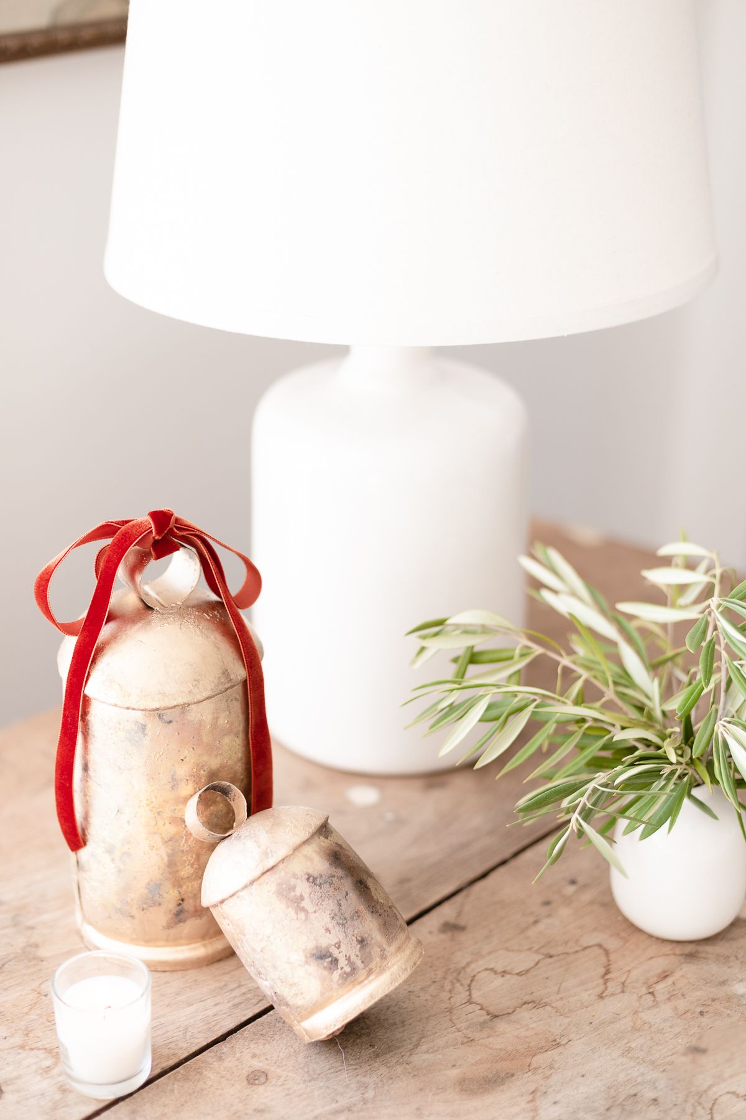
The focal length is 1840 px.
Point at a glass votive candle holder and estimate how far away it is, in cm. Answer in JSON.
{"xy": [103, 1023], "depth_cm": 98.4}
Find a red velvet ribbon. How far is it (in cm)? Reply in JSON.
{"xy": [94, 621], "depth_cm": 102.4}
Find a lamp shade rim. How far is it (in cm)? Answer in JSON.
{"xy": [413, 326], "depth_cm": 103.6}
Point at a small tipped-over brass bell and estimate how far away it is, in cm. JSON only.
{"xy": [304, 914], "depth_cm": 99.1}
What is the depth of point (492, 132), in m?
1.017
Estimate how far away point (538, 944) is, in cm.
111.8
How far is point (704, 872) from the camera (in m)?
1.089
